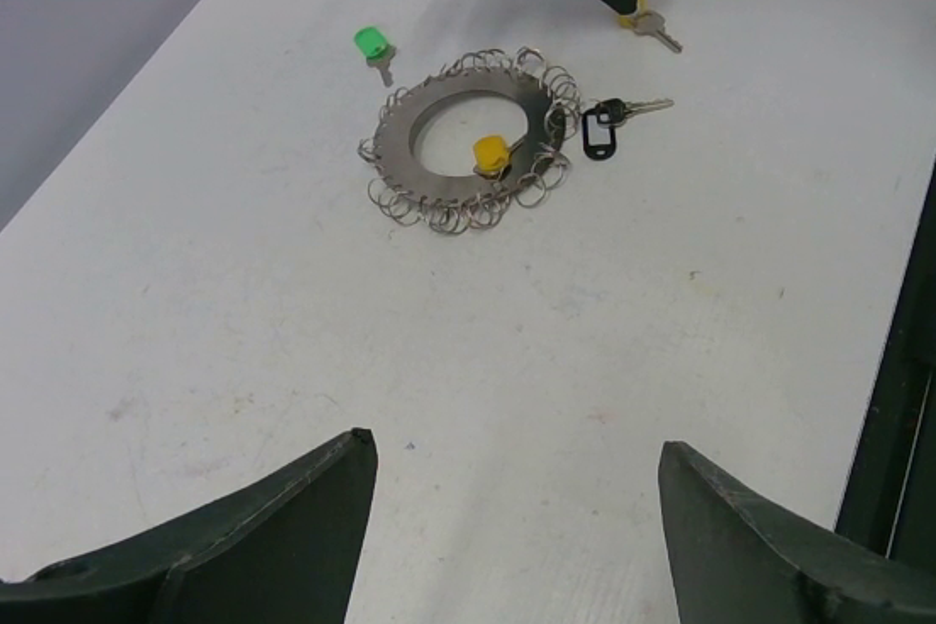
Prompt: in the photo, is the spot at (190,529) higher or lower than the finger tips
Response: Lower

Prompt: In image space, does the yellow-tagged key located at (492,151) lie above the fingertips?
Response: Yes

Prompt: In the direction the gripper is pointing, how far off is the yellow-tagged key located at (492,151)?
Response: Roughly 13 in

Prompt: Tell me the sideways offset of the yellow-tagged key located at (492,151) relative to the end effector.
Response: Left by 1 in

